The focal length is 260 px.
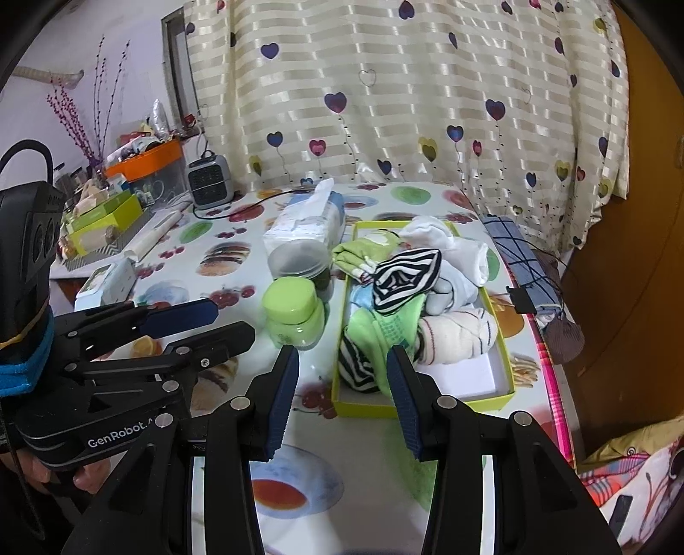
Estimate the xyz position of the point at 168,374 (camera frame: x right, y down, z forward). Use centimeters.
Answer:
(-7.5, 3.8, 9.2)

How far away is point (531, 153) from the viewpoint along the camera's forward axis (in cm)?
55.9

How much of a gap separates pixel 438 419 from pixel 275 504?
0.17m

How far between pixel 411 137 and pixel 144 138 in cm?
85.4

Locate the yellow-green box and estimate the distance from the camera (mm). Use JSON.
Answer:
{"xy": [506, 376], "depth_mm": 186}

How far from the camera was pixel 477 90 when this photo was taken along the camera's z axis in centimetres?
49.9

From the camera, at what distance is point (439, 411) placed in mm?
73

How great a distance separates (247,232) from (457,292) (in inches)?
15.35

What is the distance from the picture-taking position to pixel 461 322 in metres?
0.21

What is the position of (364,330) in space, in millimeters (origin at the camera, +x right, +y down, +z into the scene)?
(21, 38, 222)

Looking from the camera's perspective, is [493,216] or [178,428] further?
[493,216]

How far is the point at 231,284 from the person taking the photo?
0.36m

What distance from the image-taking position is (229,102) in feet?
1.83

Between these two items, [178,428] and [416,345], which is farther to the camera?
[416,345]

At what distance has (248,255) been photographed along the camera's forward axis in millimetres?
414

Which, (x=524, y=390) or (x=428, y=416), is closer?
(x=428, y=416)

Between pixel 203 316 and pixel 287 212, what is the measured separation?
240 millimetres

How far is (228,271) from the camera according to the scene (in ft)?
1.26
